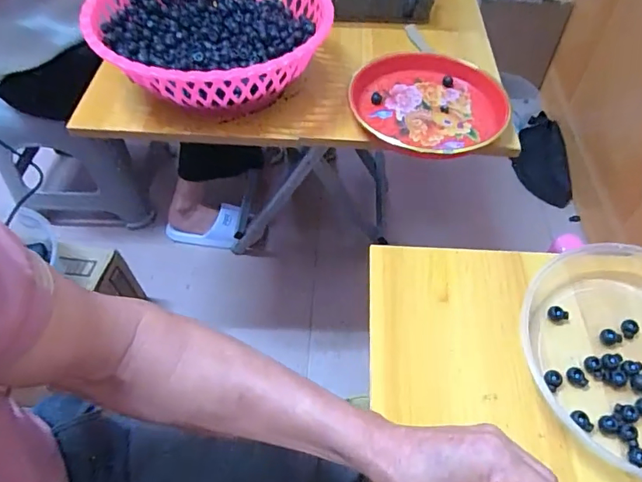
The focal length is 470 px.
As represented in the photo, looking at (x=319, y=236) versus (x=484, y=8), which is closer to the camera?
(x=319, y=236)

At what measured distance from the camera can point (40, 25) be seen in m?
0.821

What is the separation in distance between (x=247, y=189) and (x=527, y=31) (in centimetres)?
100.0

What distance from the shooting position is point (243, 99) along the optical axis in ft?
1.915

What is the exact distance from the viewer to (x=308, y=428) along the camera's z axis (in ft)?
1.147

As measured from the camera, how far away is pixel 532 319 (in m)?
0.448

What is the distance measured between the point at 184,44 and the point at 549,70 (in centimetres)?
131.6

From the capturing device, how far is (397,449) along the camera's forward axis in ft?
1.087

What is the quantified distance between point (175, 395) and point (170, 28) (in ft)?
1.736

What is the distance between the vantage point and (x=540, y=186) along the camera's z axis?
1332 millimetres

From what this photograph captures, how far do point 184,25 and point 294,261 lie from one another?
0.575m

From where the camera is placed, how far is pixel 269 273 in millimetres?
1125

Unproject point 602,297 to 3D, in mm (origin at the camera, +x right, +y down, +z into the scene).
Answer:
(294, 59, 457)

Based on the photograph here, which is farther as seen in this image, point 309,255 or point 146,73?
point 309,255

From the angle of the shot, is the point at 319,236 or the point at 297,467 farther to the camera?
the point at 319,236

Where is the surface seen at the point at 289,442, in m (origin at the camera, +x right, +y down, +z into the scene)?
(-0.023, 0.157, 0.362)

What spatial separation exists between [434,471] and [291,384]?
0.124m

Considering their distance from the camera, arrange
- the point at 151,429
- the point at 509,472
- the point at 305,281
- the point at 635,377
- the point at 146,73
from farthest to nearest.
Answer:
the point at 305,281 > the point at 146,73 > the point at 151,429 > the point at 635,377 > the point at 509,472

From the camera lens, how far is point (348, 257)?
3.679ft

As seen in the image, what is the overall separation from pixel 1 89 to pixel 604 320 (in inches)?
41.72

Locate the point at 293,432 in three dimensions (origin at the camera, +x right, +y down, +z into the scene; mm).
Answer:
(-20, 147, 358)

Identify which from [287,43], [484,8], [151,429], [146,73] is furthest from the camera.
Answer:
[484,8]

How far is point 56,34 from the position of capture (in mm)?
845
